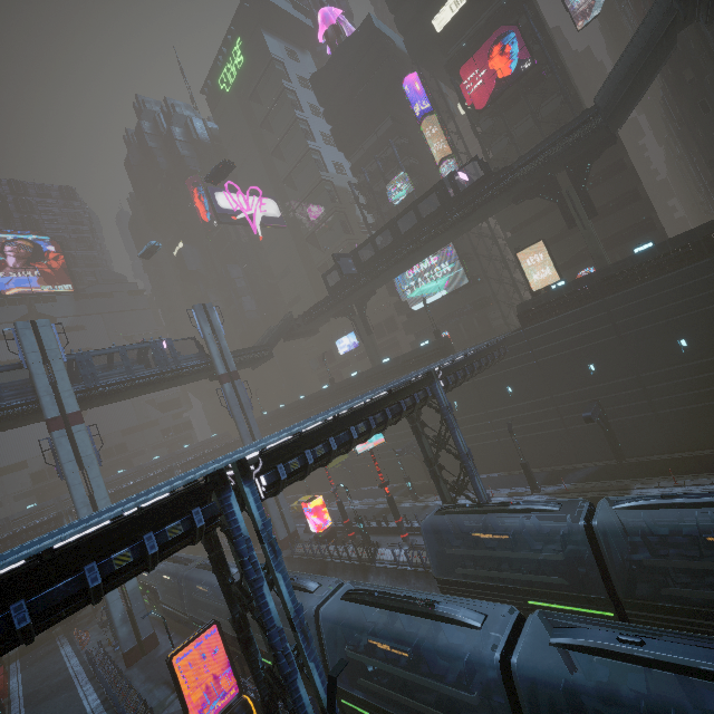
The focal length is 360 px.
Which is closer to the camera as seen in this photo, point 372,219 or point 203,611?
point 203,611

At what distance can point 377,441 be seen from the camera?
91.0 feet

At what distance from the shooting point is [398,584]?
24.2 metres

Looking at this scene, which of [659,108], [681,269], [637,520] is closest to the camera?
[637,520]

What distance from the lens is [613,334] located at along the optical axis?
26078mm

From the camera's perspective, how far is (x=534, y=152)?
27.5 m

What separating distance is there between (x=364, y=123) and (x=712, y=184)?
39.4 metres

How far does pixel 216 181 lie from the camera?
148 feet

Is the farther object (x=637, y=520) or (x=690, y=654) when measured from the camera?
(x=637, y=520)

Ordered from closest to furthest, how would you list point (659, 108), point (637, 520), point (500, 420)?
point (637, 520) → point (500, 420) → point (659, 108)

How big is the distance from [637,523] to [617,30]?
7914 cm

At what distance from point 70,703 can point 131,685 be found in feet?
23.8

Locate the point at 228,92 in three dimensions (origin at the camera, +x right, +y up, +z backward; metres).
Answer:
(-25.85, 53.16, -71.62)

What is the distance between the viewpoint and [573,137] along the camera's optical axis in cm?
2591

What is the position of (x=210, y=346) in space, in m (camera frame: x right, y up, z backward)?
(-15.50, 1.12, -37.72)

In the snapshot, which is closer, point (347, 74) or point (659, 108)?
point (347, 74)

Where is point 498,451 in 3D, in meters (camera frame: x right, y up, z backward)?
(13.43, -8.97, -33.97)

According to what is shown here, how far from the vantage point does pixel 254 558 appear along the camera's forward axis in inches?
454

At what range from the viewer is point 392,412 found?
60.1ft

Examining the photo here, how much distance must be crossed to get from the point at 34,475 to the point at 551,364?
3834 inches

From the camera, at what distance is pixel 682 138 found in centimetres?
3775

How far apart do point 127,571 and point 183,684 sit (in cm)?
1587

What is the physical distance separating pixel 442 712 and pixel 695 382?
82.4 ft
